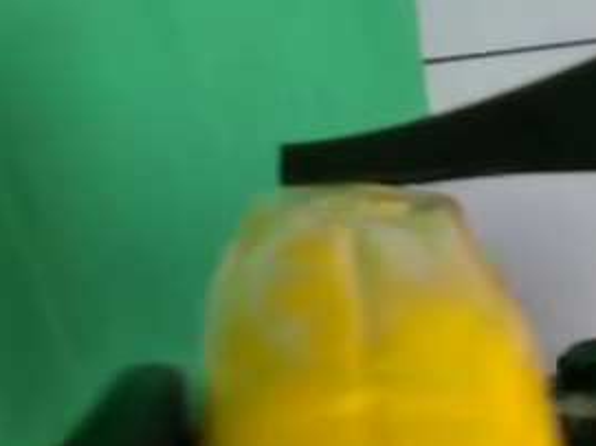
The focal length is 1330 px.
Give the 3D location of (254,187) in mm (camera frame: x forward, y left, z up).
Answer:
(568, 19, 15)

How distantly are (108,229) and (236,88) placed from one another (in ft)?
0.40

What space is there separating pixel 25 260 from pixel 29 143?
36 millimetres

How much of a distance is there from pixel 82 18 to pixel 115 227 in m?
0.07

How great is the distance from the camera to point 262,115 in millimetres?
582

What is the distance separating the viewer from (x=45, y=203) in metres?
0.42

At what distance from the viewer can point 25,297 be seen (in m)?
0.41

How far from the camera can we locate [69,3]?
1.430ft

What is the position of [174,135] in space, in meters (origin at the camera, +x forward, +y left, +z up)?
(0.502, 0.046, 0.033)

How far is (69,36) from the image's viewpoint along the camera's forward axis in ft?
1.43

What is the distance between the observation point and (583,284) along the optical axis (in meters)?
0.93

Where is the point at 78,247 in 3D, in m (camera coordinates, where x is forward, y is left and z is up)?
(0.436, 0.071, -0.008)

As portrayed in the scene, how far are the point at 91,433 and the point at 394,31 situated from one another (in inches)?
26.55

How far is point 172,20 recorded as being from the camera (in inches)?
19.82

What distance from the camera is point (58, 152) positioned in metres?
0.43

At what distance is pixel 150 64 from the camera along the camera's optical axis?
48.5 cm

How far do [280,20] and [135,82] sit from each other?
0.479ft
